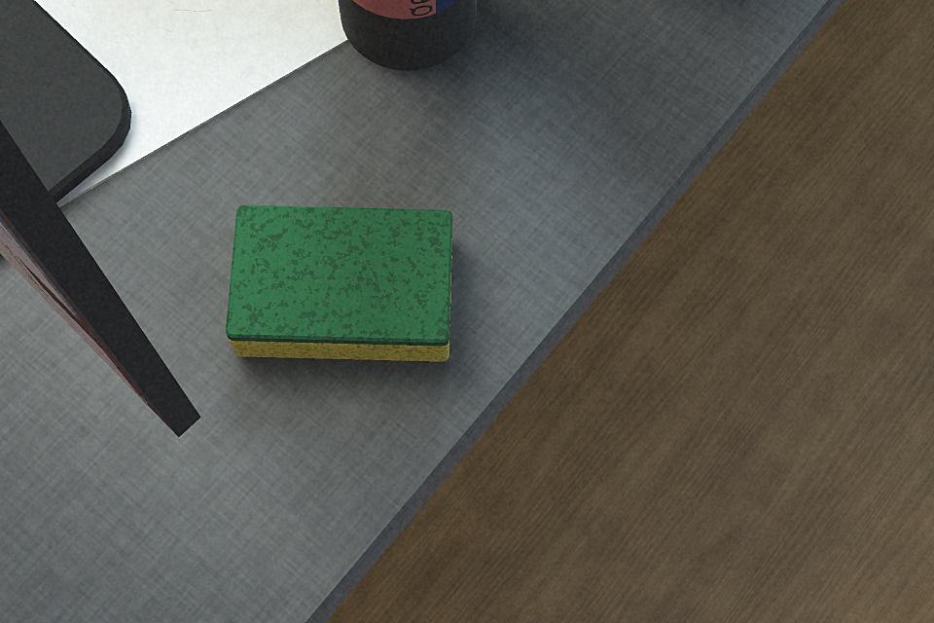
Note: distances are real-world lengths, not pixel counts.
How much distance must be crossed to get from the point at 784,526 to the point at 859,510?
0.226ft

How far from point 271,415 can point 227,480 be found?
30mm

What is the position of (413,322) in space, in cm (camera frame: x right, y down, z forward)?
(-2.0, 0.4, 48.6)

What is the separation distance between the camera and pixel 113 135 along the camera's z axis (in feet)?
1.734

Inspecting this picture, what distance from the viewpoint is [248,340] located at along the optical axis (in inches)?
19.17

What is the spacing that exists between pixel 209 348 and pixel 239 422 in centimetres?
3.3

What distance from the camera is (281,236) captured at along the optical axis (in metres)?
0.498

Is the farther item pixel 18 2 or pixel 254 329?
pixel 18 2

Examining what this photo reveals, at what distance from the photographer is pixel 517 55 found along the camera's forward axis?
558 millimetres

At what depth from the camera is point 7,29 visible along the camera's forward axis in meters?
0.545

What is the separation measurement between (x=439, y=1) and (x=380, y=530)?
0.209 metres

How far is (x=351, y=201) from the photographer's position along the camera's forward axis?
1.747 ft

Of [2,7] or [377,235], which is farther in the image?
[2,7]

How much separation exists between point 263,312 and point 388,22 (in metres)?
0.130

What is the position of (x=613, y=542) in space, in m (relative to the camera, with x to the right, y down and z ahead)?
(0.128, 0.202, 1.113)

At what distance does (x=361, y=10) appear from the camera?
0.519 metres

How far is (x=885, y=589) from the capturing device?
1103 millimetres

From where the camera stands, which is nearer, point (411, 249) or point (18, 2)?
point (411, 249)

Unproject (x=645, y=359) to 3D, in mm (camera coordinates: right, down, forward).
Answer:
(164, 44, 1172)

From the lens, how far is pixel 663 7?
0.567m

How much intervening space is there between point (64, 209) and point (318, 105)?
11.5cm
